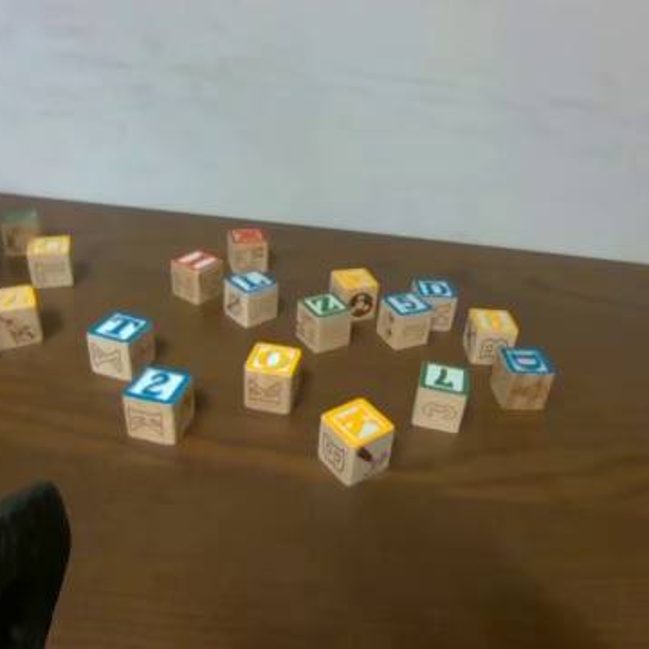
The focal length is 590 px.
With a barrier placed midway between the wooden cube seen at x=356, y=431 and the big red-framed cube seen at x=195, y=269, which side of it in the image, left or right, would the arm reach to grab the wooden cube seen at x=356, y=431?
right
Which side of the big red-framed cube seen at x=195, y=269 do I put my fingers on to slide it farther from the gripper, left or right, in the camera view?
right
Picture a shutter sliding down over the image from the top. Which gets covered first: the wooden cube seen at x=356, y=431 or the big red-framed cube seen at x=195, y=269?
the big red-framed cube
